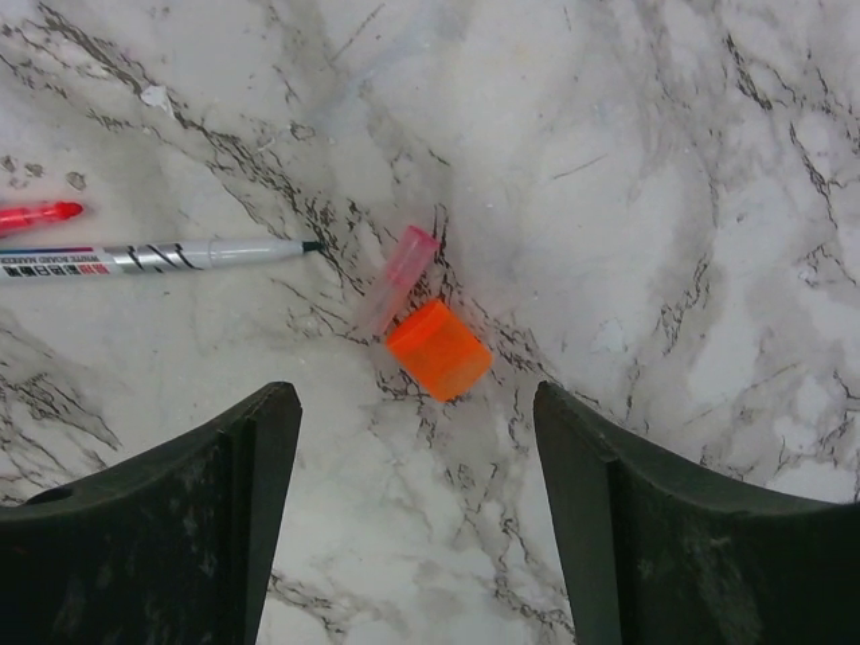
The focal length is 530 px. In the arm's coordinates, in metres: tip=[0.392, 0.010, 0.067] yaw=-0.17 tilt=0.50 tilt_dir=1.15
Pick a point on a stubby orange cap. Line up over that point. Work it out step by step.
Stubby orange cap: pixel (438, 350)
Going straight down, the gripper lands at: (403, 339)
Offset right in the image ≈ 0.013 m
Offset up in the image ≈ -0.005 m
Image right, in the arm's axes = (cos(yaw), sin(yaw)) = (cos(-0.17), sin(-0.17)) = (0.986, -0.169)
Image up, in the arm's axes = (-sin(yaw), cos(yaw)) = (0.169, 0.986)
Move = offset right × image right + offset up × image up = 0.013 × (0.986, -0.169) + (-0.005) × (0.169, 0.986) = (0.012, -0.007) m
Goal = tip + move = (0.392, 0.010) + (0.012, -0.007) = (0.404, 0.003) m
Distance to move = √(0.012² + (-0.007)²) = 0.014 m
Already lined up (within 0.02 m)? 0.014 < 0.02, so yes
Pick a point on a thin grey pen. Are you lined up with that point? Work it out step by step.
Thin grey pen: pixel (148, 255)
Going straight down, the gripper lands at: (403, 339)
Offset right in the image ≈ -0.080 m
Offset up in the image ≈ 0.033 m
Image right, in the arm's axes = (cos(yaw), sin(yaw)) = (cos(-0.17), sin(-0.17)) = (0.986, -0.169)
Image up, in the arm's axes = (-sin(yaw), cos(yaw)) = (0.169, 0.986)
Move = offset right × image right + offset up × image up = -0.080 × (0.986, -0.169) + 0.033 × (0.169, 0.986) = (-0.073, 0.046) m
Goal = tip + move = (0.392, 0.010) + (-0.073, 0.046) = (0.319, 0.056) m
Distance to move = √((-0.073)² + 0.046²) = 0.086 m
Lined up (within 0.02 m)? 0.086 ≥ 0.02, so no
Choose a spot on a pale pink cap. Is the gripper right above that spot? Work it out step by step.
Pale pink cap: pixel (397, 278)
Going straight down, the gripper lands at: (403, 339)
Offset right in the image ≈ 0.000 m
Offset up in the image ≈ 0.018 m
Image right, in the arm's axes = (cos(yaw), sin(yaw)) = (cos(-0.17), sin(-0.17)) = (0.986, -0.169)
Image up, in the arm's axes = (-sin(yaw), cos(yaw)) = (0.169, 0.986)
Move = offset right × image right + offset up × image up = 0.000 × (0.986, -0.169) + 0.018 × (0.169, 0.986) = (0.003, 0.018) m
Goal = tip + move = (0.392, 0.010) + (0.003, 0.018) = (0.395, 0.028) m
Distance to move = √(0.003² + 0.018²) = 0.018 m
Lined up (within 0.02 m)? 0.018 < 0.02, so yes
